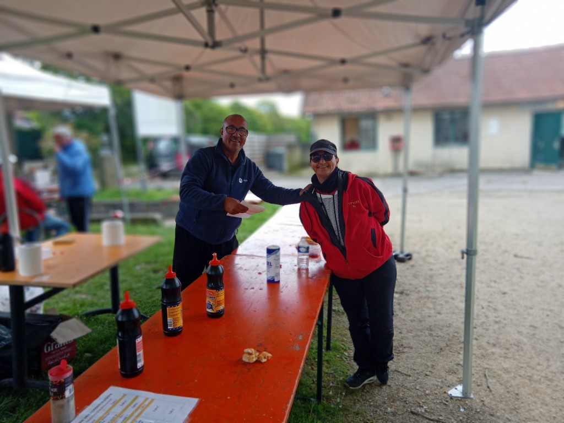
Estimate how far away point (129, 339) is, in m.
1.437
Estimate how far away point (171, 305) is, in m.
1.752
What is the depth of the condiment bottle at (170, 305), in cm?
179.1
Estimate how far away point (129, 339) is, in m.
1.437
